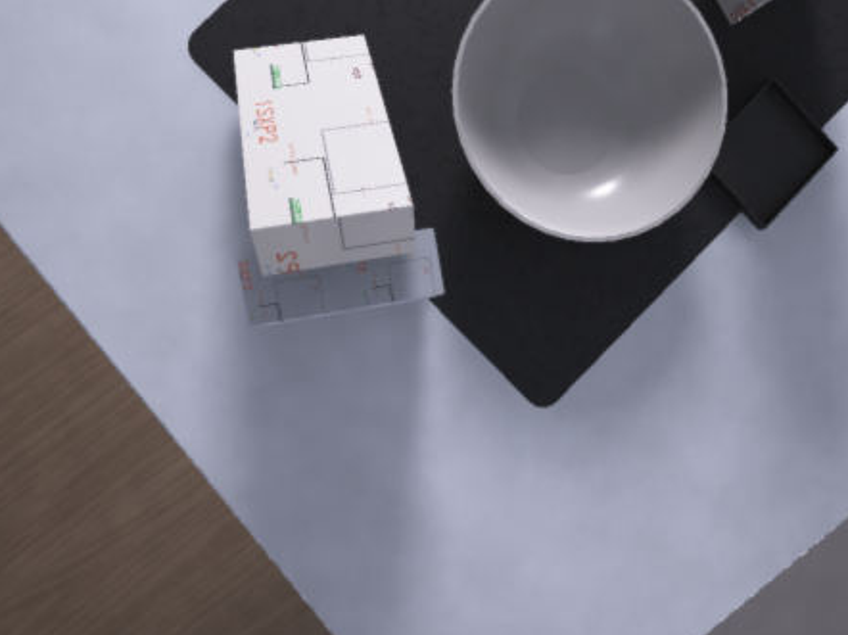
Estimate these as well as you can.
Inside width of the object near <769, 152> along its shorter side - 0.07 m
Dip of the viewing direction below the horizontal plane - 84 degrees
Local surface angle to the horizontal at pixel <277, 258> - 49 degrees
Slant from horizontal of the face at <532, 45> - 38 degrees
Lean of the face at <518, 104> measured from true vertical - 84 degrees
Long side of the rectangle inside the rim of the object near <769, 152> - 0.08 m
